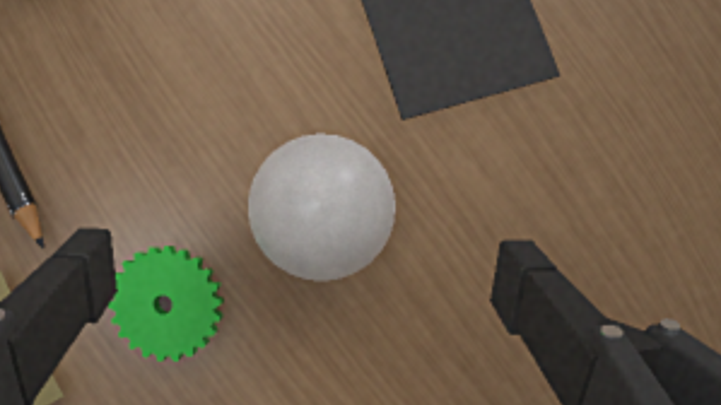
Identify the one closer to the camera: the gear at [184, 295] or the point at [642, 218]. Use a full sentence. Looking at the gear at [184, 295] and the point at [642, 218], what sits nearer the lens is the gear at [184, 295].
Identify the one closer to the camera: the tile at [452, 22] or the ball at [321, 208]. Use a full sentence. Looking at the tile at [452, 22] and the ball at [321, 208], what sits nearer the lens is the ball.
Identify the one closer to the camera: the point at [355, 194] or the point at [1, 10]. Use a full sentence. Looking at the point at [355, 194] and the point at [1, 10], what sits nearer the lens is the point at [355, 194].
Please report the distance between the lens and the point at [326, 370]. Use a full sentence. In camera coordinates, the point at [326, 370] has a depth of 23.6 centimetres.
What is the Euclidean distance between the tile at [452, 22] and the gear at [184, 295]? Use a full sentence. The segment joining the tile at [452, 22] and the gear at [184, 295] has a length of 17.5 centimetres.
Can you tell how far the point at [230, 355] is from the camera? Use a full sentence. In this image, the depth of the point at [230, 355] is roughly 23.3 centimetres.
Say whether the point at [276, 278] is located less than 43 centimetres from the camera that shot this. Return a boolean. true
